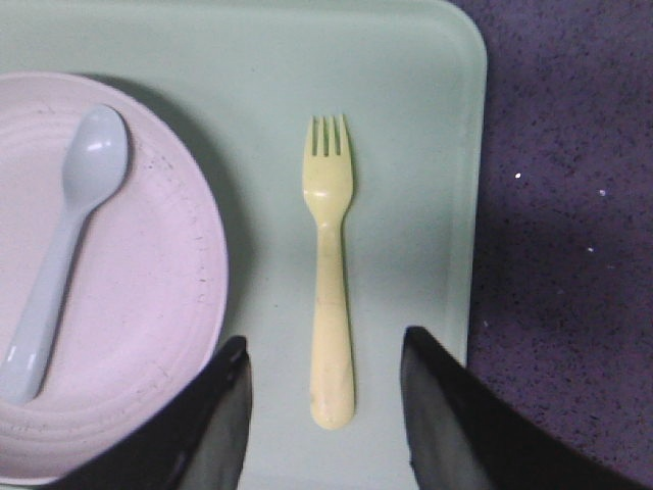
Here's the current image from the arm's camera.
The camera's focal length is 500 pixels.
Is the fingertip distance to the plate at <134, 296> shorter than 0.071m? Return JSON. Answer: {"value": false}
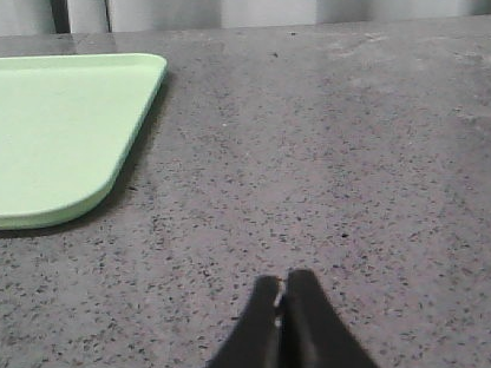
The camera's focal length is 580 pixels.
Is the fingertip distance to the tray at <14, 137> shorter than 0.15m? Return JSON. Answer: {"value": false}
